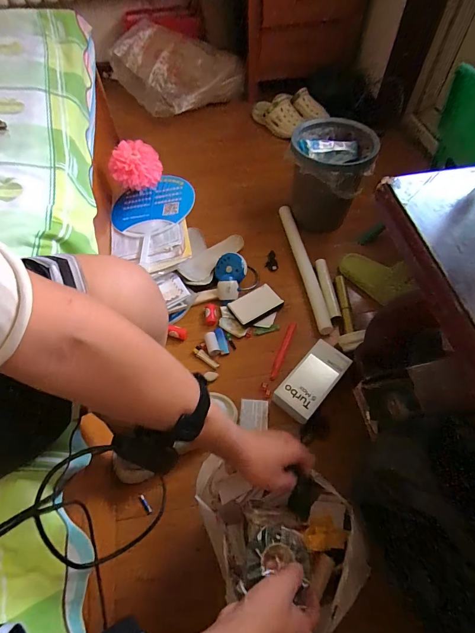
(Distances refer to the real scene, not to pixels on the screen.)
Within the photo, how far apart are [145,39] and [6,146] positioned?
1.156 m

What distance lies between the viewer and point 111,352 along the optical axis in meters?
0.271

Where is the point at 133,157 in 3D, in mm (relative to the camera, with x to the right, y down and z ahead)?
(-293, -449, 935)

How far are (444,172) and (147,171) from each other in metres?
0.757

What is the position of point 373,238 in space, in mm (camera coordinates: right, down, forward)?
(399, -228, 972)

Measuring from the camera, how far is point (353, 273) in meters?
0.989

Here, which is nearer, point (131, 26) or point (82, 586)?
point (82, 586)

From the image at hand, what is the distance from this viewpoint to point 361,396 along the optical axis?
625 millimetres

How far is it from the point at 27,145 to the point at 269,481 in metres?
0.772

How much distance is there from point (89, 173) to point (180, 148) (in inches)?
31.95

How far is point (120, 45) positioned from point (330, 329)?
1.420 m

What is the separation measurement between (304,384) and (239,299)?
30.5 centimetres

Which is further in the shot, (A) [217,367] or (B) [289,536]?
(A) [217,367]

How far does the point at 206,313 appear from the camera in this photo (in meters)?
0.923

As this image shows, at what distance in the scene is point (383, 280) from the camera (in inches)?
36.62

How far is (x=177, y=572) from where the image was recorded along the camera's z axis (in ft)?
2.086

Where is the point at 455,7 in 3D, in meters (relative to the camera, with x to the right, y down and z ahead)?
(0.671, -0.951, 1.018)

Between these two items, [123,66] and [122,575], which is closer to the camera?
[122,575]

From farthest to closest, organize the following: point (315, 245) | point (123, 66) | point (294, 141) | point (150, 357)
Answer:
point (123, 66), point (315, 245), point (294, 141), point (150, 357)

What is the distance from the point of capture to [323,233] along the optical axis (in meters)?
1.075

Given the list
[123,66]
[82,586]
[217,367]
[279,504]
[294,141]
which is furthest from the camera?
[123,66]

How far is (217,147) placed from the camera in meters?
1.448

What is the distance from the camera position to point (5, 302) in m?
0.209
